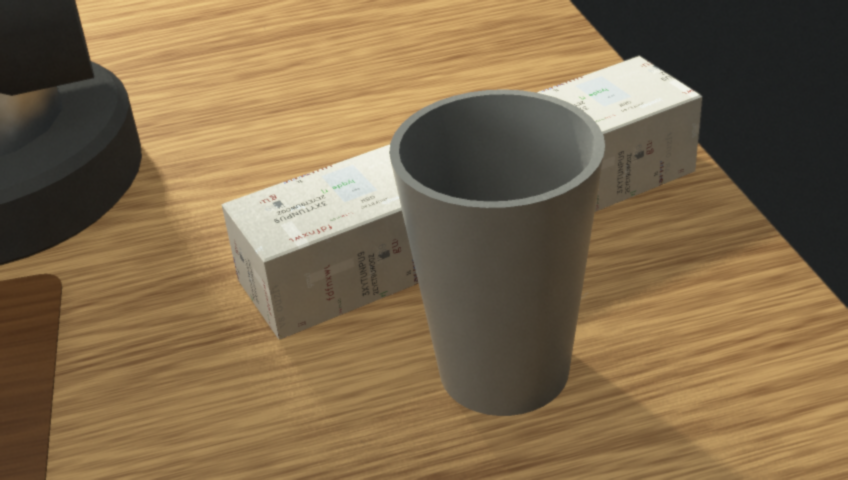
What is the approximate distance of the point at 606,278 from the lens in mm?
443

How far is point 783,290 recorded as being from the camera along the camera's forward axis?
430 mm

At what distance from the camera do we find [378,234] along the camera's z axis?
16.66 inches

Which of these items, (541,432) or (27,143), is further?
(27,143)

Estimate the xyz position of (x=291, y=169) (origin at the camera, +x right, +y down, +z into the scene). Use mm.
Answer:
(-60, -32, 517)

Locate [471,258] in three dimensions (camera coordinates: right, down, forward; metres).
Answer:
(0.014, 0.005, 0.340)

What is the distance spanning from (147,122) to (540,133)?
25.2 cm

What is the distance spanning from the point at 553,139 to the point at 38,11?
0.668ft

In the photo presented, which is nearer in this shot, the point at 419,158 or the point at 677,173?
the point at 419,158

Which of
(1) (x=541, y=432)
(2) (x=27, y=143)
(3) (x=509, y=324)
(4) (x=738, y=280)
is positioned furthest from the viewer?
(2) (x=27, y=143)

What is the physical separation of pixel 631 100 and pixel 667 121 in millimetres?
17

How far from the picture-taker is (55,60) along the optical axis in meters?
0.451

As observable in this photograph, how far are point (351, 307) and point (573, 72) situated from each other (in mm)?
199

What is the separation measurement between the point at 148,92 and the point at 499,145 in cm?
26.2

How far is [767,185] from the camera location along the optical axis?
1.671 meters

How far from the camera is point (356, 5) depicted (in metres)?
0.644

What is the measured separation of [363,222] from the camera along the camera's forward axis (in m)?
0.417

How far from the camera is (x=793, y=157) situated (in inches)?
67.80

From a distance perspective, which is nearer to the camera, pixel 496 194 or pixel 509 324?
pixel 509 324

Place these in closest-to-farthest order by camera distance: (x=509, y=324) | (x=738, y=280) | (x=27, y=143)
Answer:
1. (x=509, y=324)
2. (x=738, y=280)
3. (x=27, y=143)

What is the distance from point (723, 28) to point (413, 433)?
1.808 m

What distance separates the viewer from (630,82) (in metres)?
0.482

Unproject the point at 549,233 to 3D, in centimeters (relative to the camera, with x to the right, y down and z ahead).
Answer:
(3.7, -0.2, 33.5)
